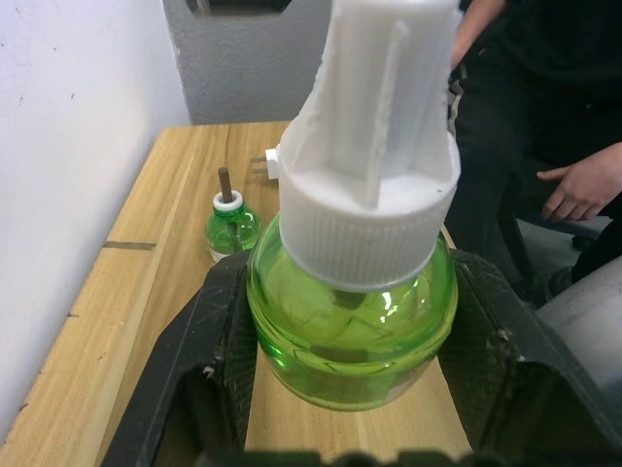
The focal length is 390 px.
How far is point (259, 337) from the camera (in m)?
0.07
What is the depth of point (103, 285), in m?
0.30
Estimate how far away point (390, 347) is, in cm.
6.5
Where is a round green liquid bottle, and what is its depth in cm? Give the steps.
Location: (346, 350)
Opposite edges: (251, 305), (448, 331)
Apparent size = sqrt((448 - 251)^2 + (331 - 305)^2) = 199 px
Actual size: about 3.6 cm
Distance from the camera = focal length * actual size / apparent size = 390 * 3.6 / 199 = 7.1 cm
